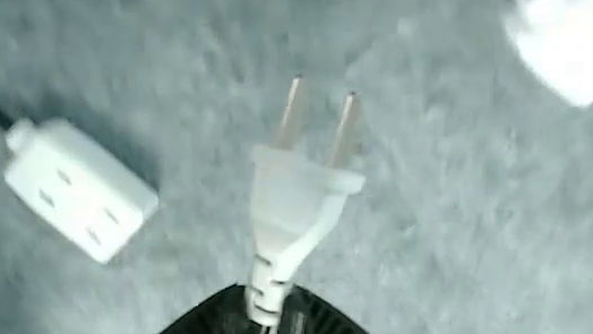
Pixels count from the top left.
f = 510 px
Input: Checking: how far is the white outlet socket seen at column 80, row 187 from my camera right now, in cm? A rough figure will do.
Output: 20 cm
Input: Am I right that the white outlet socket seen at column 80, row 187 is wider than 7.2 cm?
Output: no
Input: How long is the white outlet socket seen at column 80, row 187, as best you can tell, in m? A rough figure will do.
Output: 0.06 m
